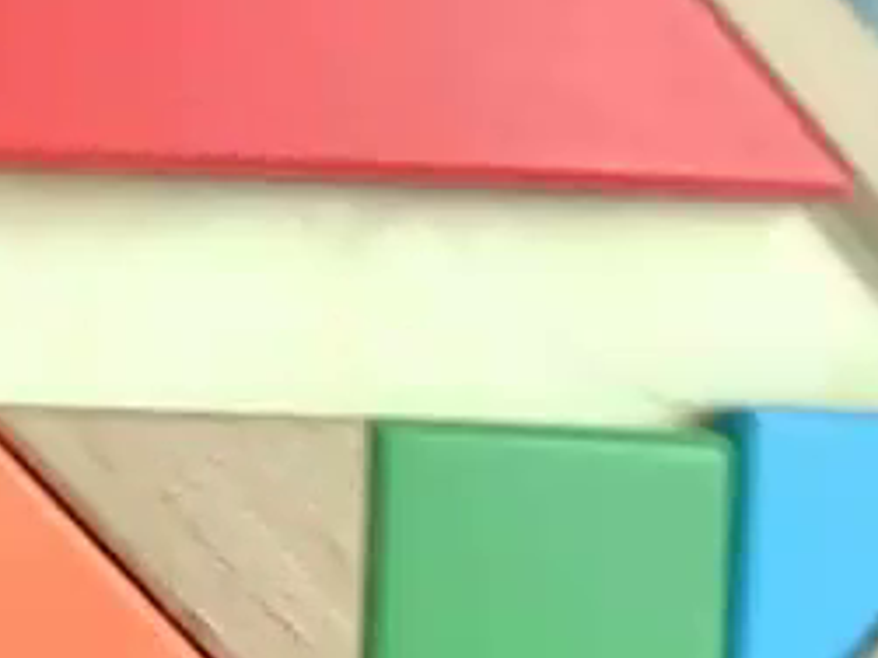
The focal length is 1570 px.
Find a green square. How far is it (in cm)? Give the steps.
Position in the image: (547, 589)
Opposite edges: (368, 615), (724, 624)
Span in pixels = sqrt((724 - 368)**2 + (624 - 615)**2) = 356 px
Real span ~ 3.7 cm
Distance = focal length * real span / span in pixels = 1570 * 3.7 / 356 = 16.3 cm
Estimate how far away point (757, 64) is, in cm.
15.8
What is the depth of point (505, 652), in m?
0.155
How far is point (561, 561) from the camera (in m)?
0.156
